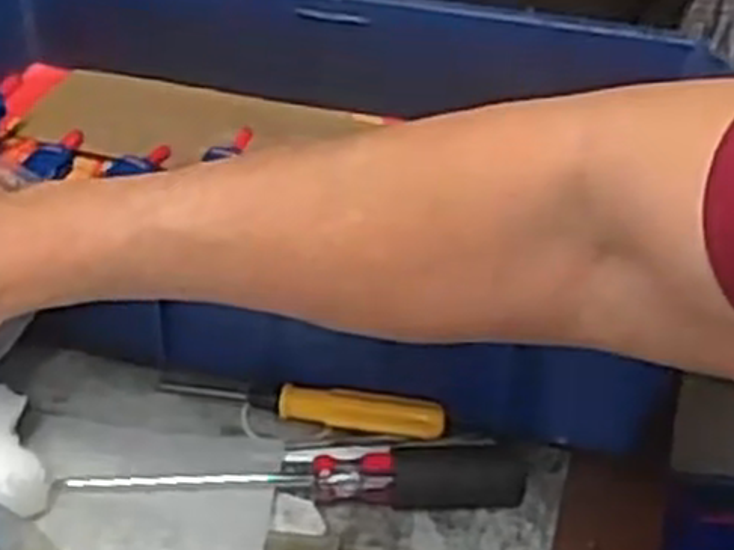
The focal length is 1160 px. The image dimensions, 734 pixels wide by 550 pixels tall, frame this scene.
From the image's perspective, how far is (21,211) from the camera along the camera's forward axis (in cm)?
39.6

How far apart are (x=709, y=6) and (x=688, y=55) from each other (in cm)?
199.0

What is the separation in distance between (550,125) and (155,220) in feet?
0.421

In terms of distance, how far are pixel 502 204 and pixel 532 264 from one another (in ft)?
0.066

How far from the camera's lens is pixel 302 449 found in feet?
1.555

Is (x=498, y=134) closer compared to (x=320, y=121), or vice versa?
(x=498, y=134)

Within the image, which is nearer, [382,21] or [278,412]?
[278,412]

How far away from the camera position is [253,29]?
0.703 m

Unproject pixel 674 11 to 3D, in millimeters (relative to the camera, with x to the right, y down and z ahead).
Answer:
(638, -548, 2528)

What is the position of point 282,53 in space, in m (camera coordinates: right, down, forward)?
(-0.051, -0.133, 0.709)

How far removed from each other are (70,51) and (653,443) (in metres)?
0.459

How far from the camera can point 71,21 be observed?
2.403 feet

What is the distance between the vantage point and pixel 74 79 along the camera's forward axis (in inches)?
28.61

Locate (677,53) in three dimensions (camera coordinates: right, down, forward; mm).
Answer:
(168, -119, 655)

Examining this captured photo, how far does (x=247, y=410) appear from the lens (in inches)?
19.42

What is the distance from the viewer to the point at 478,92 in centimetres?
69.7

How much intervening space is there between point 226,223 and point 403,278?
59 millimetres

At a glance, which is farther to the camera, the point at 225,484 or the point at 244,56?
the point at 244,56

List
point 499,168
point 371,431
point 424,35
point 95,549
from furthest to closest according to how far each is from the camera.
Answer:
1. point 424,35
2. point 371,431
3. point 95,549
4. point 499,168

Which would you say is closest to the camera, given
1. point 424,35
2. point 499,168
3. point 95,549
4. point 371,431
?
point 499,168

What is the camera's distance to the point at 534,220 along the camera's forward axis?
0.339 meters

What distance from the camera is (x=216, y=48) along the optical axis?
71.8cm

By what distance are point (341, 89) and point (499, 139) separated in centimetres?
37.8
